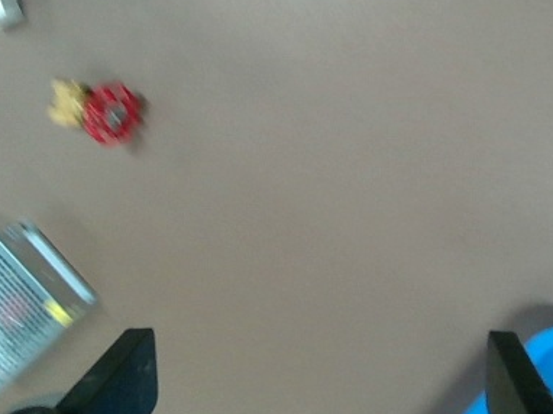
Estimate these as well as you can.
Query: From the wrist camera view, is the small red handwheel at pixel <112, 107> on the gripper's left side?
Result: yep
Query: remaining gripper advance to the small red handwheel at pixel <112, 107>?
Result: 0.299 m
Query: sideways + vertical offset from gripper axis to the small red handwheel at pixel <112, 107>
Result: left 0.190 m, up 0.070 m
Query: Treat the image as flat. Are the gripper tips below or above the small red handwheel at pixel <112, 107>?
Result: below
